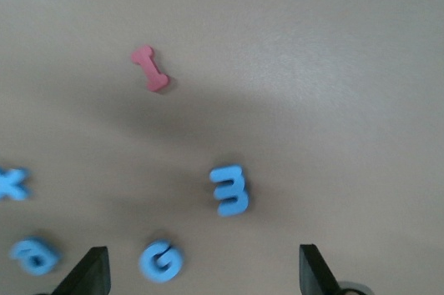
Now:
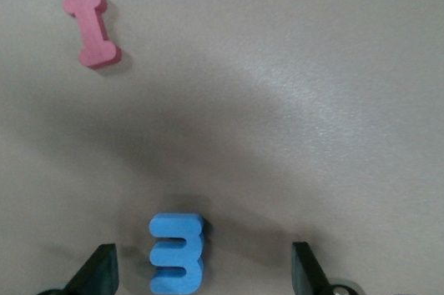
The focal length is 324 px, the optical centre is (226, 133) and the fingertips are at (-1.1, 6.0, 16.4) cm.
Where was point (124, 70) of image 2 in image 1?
[174, 88]
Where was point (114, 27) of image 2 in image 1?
[162, 64]
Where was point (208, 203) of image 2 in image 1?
[243, 158]
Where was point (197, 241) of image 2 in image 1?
[241, 178]
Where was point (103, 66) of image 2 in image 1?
[161, 88]
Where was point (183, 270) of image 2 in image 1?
[235, 199]
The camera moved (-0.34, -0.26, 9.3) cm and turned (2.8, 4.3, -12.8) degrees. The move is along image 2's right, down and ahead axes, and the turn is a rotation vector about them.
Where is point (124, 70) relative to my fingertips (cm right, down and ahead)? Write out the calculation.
In image 1: (174, 88)
Lens distortion: small
With the camera's turn undone = (174, 88) rotated by (-2.8, -4.3, 12.8) degrees = (159, 90)
Parallax in x = 159 - 124 = 35 px
Pixels from centre = 159 - 226 = -67 px
Depth = (focal length * move right - pixels from centre * move ahead) / parallax = (324 * (-0.34) - (-67) * 9.3) / 35 = (-110.16 - (-623.1)) / 35 = 512.94 / 35 = 14.7 cm
Right of the camera = (x - centre x) * depth / focal length = (124 - 226) * 14.7 / 324 = -4.6 cm
Down from the camera = (y - centre y) * depth / focal length = (70 - 133) * 14.7 / 324 = -2.9 cm
Offset = (right, down, depth) - fingertips = (-4.6, -2.9, 14.7) - (-1.1, 6.0, 16.4) = (-3.5, -8.9, -1.7) cm
Between the fingers? no
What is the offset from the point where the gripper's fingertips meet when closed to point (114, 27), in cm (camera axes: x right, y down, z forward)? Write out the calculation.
In image 1: (162, 64)
Lens distortion: small
With the camera's turn undone = (162, 64) rotated by (-2.8, -4.3, 12.8) degrees = (153, 64)
Parallax in x = 153 - 114 = 39 px
Pixels from centre = 153 - 226 = -73 px
Depth = (focal length * move right - pixels from centre * move ahead) / parallax = (324 * (-0.34) - (-73) * 9.3) / 39 = (-110.16 - (-678.9)) / 39 = 568.74 / 39 = 14.6 cm
Right of the camera = (x - centre x) * depth / focal length = (114 - 226) * 14.6 / 324 = -5.0 cm
Down from the camera = (y - centre y) * depth / focal length = (27 - 133) * 14.6 / 324 = -4.8 cm
Offset = (right, down, depth) - fingertips = (-5.0, -4.8, 14.6) - (-1.1, 6.0, 16.4) = (-3.9, -10.8, -1.8) cm
Between the fingers? no
